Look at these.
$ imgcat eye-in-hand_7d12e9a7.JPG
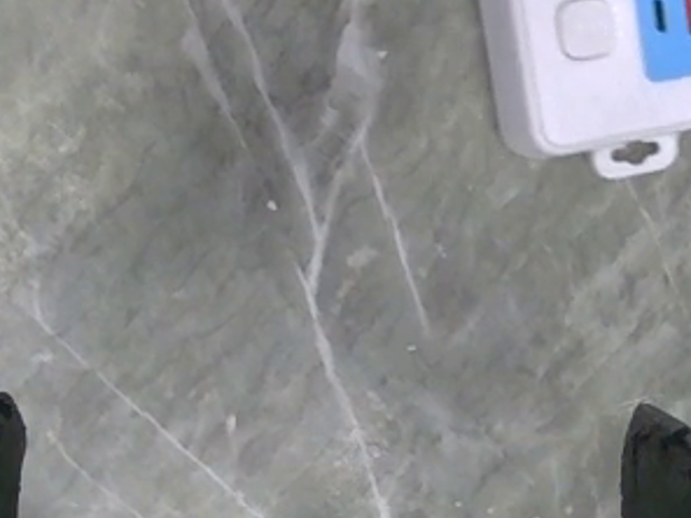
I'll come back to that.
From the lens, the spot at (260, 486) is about 28.9 centimeters away.
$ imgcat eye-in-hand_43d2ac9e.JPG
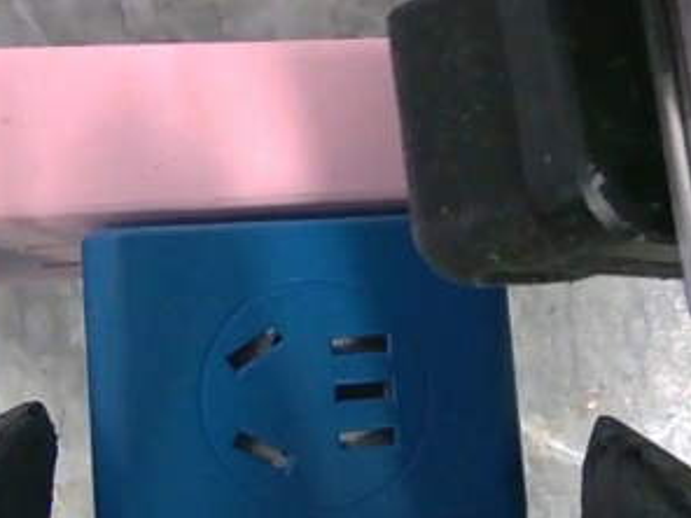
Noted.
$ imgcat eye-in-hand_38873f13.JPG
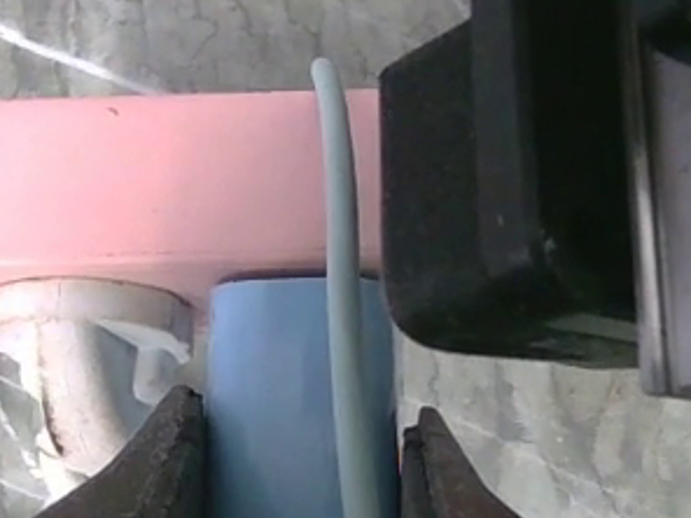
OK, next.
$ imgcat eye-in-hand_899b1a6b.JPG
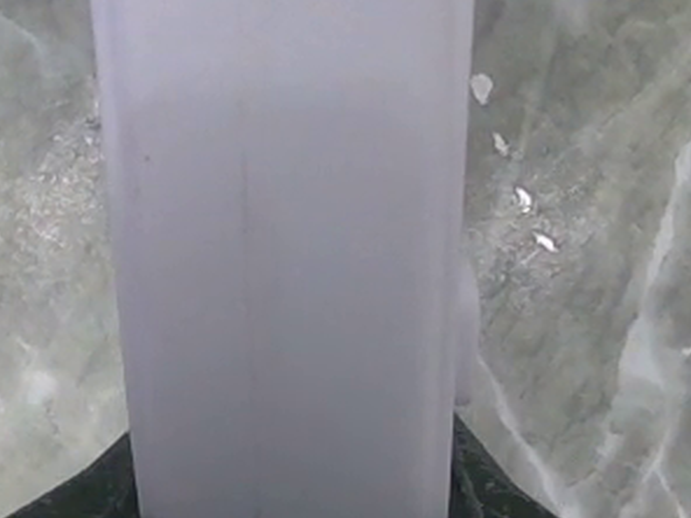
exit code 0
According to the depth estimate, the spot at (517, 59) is 16.2 centimeters from the camera.
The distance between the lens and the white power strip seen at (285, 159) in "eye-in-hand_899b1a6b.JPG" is 8.9 centimeters.
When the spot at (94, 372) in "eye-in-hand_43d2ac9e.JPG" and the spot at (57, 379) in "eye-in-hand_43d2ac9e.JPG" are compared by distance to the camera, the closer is the spot at (94, 372) in "eye-in-hand_43d2ac9e.JPG".
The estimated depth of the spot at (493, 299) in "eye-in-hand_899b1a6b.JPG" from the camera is 17.7 centimeters.
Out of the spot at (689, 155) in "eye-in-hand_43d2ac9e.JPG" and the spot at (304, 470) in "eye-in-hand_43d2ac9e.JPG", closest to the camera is the spot at (689, 155) in "eye-in-hand_43d2ac9e.JPG".
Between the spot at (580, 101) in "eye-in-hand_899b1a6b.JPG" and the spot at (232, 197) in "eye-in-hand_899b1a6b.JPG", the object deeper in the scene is the spot at (580, 101) in "eye-in-hand_899b1a6b.JPG".
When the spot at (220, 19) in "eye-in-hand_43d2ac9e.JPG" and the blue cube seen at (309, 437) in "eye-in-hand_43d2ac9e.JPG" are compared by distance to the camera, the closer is the blue cube seen at (309, 437) in "eye-in-hand_43d2ac9e.JPG".
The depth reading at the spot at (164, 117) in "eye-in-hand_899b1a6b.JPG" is 8.9 centimeters.
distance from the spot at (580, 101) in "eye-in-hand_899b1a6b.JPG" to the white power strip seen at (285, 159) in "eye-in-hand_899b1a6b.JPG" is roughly 8.9 centimeters
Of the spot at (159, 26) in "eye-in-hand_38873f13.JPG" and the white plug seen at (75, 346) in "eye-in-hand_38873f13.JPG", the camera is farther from the spot at (159, 26) in "eye-in-hand_38873f13.JPG".
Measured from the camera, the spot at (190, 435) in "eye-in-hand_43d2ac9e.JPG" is 13.1 centimeters away.
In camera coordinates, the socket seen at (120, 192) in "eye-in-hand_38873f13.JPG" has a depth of 14.2 centimeters.
